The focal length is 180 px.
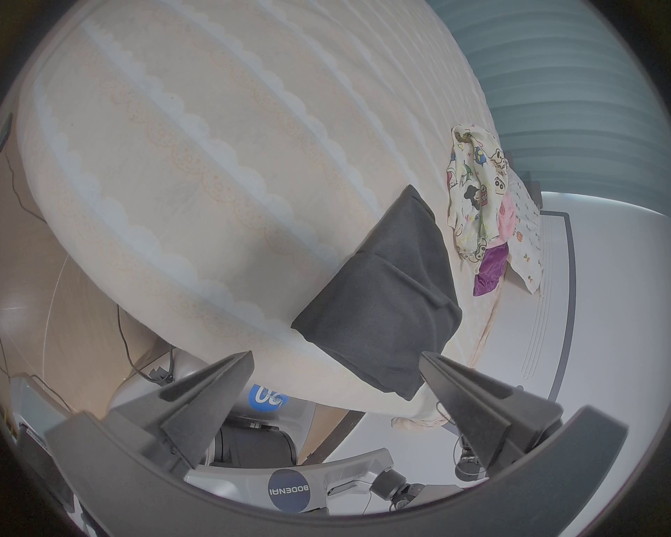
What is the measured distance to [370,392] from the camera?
23.8cm

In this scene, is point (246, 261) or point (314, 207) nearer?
point (246, 261)

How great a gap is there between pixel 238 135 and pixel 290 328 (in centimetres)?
15.6

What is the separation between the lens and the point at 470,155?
28.4 cm

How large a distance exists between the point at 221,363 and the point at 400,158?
0.258 meters

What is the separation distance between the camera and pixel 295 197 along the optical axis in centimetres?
13.5

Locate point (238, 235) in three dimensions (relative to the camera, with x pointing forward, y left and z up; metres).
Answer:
(0.116, 0.067, 0.023)

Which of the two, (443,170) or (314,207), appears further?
(443,170)

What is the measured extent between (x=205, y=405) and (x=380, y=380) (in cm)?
21.8

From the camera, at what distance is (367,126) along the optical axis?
0.531 feet

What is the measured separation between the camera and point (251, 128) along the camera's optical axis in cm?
10.6

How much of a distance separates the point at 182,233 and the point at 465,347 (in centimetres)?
78.9

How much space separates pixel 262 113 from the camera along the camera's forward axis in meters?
0.107

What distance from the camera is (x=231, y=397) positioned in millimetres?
68

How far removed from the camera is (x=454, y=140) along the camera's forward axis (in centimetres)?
28.4

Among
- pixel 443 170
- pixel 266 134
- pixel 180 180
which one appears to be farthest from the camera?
pixel 443 170

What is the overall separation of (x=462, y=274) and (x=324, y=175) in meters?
0.400

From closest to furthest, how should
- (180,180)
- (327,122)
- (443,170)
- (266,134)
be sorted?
(180,180) < (266,134) < (327,122) < (443,170)

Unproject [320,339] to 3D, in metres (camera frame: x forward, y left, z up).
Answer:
(0.152, 0.012, -0.062)

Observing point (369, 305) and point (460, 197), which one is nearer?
point (369, 305)

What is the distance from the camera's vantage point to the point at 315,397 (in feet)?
0.614

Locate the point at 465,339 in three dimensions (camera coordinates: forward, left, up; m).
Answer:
(0.511, -0.445, -0.243)

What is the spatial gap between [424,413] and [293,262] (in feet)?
2.085
